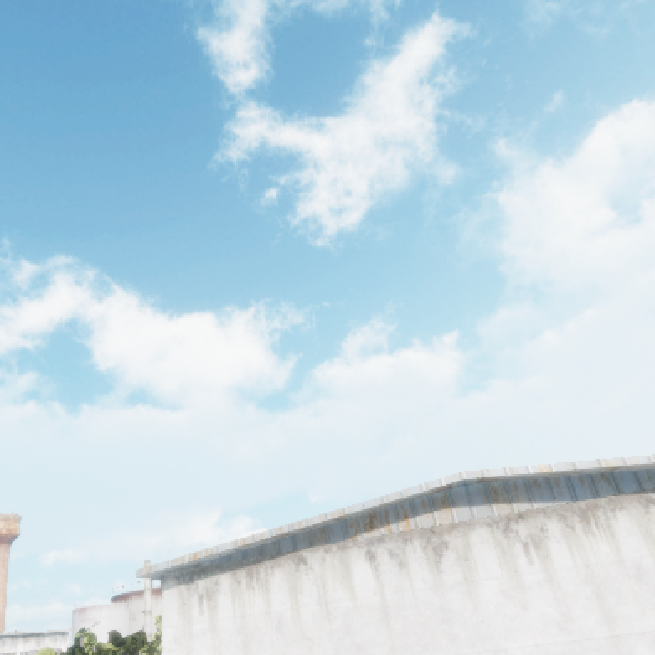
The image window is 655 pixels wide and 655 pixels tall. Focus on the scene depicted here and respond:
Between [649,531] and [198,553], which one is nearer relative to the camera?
[649,531]

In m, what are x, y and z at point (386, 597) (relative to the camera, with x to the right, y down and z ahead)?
(1.32, 6.39, 12.28)

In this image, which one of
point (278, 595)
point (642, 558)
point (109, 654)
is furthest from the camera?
point (109, 654)

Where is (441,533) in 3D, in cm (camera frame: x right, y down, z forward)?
(264, 499, 1269)

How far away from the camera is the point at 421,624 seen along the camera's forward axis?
468 inches

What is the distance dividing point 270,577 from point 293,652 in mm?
1764

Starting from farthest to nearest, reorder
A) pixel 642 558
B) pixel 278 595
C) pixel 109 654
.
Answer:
pixel 109 654, pixel 278 595, pixel 642 558

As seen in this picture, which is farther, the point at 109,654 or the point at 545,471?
the point at 109,654

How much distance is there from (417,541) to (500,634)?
2.48m

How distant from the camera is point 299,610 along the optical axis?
492 inches

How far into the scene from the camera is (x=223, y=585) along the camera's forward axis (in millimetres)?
13112

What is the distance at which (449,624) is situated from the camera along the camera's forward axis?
11778 millimetres

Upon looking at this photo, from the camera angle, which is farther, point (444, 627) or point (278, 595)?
point (278, 595)

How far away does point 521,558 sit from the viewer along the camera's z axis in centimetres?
1212

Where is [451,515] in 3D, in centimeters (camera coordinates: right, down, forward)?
(290, 459, 1285)

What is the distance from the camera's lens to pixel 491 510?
1273 centimetres

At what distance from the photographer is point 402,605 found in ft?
39.8

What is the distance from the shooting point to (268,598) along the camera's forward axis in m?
12.8

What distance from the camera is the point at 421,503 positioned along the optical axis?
516 inches

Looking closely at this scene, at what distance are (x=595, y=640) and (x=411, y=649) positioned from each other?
3759mm

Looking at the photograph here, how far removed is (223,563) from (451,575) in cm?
568

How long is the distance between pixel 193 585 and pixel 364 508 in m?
4.99

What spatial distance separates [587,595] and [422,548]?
136 inches
